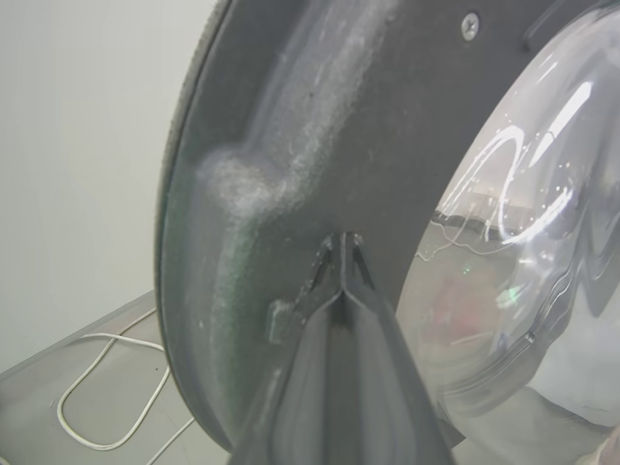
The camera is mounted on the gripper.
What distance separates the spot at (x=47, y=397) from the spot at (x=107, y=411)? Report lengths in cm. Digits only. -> 15.0
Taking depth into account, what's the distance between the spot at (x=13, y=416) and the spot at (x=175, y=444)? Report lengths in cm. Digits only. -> 36.1
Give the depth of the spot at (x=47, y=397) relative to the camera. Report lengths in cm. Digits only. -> 71.0
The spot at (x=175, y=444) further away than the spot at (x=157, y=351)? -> no
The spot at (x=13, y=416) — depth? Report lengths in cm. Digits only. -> 67.6
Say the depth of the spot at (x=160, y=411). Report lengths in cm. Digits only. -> 66.2
